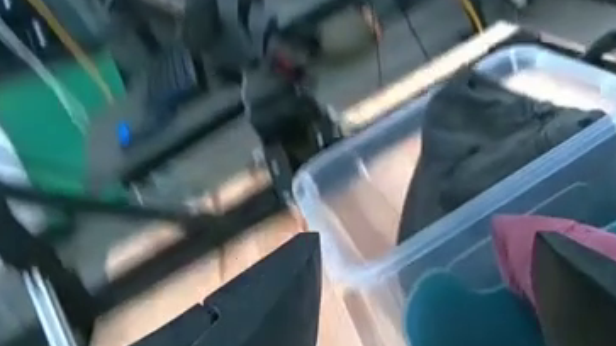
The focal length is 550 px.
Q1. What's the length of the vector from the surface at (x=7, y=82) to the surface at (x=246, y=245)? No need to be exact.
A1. 3.5 metres

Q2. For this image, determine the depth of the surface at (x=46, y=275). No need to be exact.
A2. 0.8 metres

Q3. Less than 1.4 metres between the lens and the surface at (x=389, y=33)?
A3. no

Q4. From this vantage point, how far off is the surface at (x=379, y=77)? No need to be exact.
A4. 3.0 metres

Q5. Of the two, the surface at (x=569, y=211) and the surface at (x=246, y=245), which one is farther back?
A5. the surface at (x=246, y=245)

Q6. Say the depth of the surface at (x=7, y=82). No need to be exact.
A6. 3.7 metres

